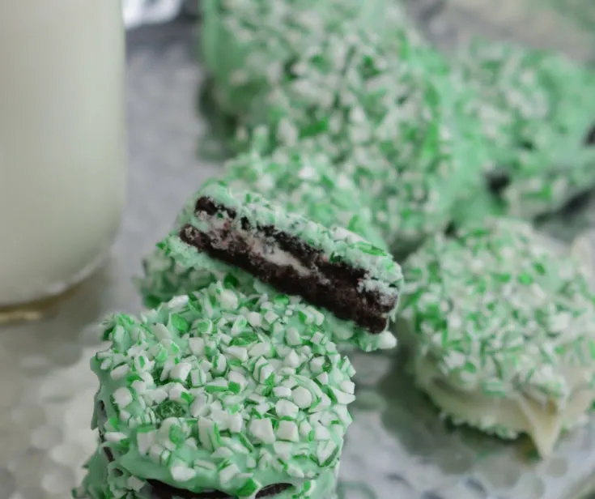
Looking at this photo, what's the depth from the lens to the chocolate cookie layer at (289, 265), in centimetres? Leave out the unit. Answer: 24.2
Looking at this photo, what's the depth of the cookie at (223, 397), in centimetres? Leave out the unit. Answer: 22.1
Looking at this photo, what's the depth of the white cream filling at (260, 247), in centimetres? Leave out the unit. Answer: 24.1
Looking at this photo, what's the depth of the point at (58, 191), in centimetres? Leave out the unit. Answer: 26.7
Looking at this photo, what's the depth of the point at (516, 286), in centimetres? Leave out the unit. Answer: 27.7
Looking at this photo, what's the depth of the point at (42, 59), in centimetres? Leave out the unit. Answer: 24.6
